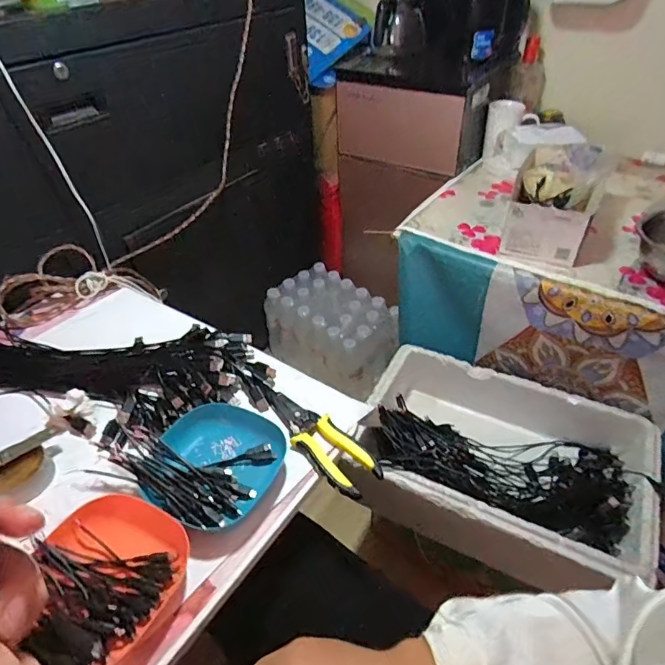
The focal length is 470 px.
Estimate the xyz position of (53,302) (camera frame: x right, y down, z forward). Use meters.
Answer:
(-0.459, -0.049, 0.771)

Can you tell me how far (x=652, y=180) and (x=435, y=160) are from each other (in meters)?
0.445

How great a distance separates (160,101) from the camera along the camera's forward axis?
32.86 inches

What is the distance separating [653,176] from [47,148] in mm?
1127

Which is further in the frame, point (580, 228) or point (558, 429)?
point (558, 429)

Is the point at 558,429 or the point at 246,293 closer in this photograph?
the point at 558,429

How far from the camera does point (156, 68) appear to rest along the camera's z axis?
812 mm

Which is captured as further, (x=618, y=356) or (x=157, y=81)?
(x=157, y=81)

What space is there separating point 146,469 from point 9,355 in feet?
1.081

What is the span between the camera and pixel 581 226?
2.292ft

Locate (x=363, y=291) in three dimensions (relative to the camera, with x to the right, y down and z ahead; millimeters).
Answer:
(80, -108, 1221)

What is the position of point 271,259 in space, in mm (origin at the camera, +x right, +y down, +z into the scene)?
(-162, -193, 1248)

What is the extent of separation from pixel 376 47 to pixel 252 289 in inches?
25.31

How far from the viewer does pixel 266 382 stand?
1.997 ft

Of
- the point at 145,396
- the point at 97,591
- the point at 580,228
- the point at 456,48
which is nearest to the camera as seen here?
the point at 97,591

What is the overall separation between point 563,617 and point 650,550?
0.318 meters

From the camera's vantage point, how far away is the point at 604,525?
0.664m

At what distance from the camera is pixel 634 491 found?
66.6 cm

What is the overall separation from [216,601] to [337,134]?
3.310 feet

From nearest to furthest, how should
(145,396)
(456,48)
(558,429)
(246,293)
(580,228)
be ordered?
1. (145,396)
2. (580,228)
3. (558,429)
4. (456,48)
5. (246,293)

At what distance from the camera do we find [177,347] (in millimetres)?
656

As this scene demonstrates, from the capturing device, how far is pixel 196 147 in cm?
90.9

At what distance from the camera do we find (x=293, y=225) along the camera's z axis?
1.253m
